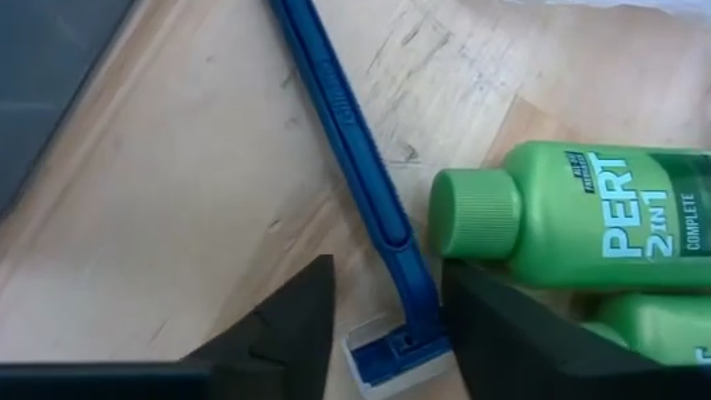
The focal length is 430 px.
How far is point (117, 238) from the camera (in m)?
0.11
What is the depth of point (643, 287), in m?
0.10
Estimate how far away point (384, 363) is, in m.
0.10
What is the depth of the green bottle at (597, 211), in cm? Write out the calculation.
Actual size ≈ 3.3 cm
Endpoints: (597, 146), (597, 286)
Size in pixels = 286 - 146 = 140 px
Depth = focal length * actual size / size in pixels = 430 * 3.3 / 140 = 10.1 cm
